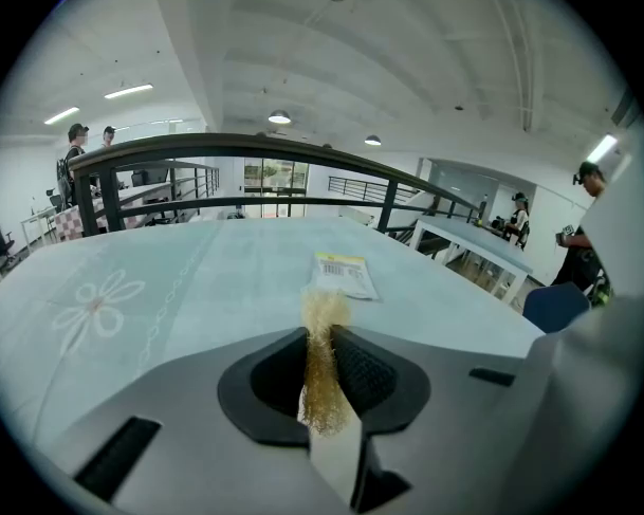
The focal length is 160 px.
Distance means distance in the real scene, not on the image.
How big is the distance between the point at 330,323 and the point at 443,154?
18.479 ft

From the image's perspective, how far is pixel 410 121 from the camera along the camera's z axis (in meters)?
3.554

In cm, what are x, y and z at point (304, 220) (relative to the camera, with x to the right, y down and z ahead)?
(-5.5, -11.3, 47.3)

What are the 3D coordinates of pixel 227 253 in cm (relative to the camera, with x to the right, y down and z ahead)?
(-16.0, -0.6, 24.8)

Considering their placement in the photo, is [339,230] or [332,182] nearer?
[339,230]

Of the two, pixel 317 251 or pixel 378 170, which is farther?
pixel 378 170

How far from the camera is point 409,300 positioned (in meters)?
0.200

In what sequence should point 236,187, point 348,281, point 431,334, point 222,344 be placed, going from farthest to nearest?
1. point 236,187
2. point 348,281
3. point 431,334
4. point 222,344

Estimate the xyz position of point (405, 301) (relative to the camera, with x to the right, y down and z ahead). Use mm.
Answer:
(113, 61, 198)

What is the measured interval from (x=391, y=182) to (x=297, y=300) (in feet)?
3.235

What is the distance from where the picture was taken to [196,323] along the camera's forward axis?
12.7cm

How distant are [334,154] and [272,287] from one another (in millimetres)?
634

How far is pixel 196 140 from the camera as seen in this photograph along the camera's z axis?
345mm

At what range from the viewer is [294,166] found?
540.2 centimetres

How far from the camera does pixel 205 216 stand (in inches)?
95.04

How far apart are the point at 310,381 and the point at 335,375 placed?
18 millimetres

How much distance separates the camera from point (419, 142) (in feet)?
12.229

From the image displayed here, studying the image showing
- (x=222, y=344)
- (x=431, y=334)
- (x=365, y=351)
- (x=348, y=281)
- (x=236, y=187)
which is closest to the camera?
(x=365, y=351)

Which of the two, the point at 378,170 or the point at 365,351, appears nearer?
the point at 365,351

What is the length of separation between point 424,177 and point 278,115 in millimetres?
4789

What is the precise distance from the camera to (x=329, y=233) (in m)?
0.400

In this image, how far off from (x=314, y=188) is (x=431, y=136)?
15.000 feet

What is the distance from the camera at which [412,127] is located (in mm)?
3620
